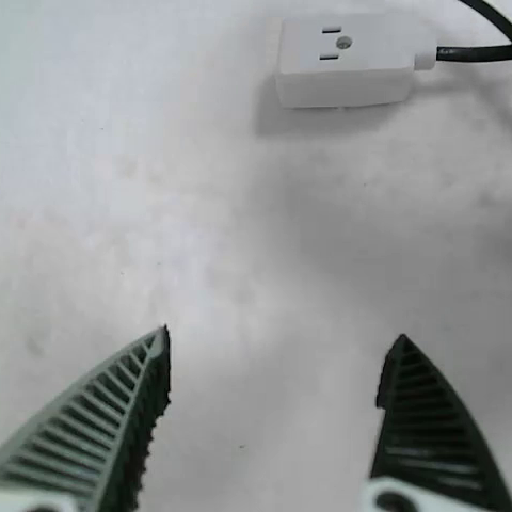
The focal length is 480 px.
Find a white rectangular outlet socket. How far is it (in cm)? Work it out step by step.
Pixel: (346, 59)
Edges: (277, 63), (435, 58)
Span in pixels = √((435 − 277)² + (63 − 58)²) = 158 px
Real span ≈ 5.6 cm
Depth = focal length × real span / span in pixels = 480 × 5.6 / 158 = 17.0 cm
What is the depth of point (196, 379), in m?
0.173
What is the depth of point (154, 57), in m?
0.233
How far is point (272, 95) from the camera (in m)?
0.205
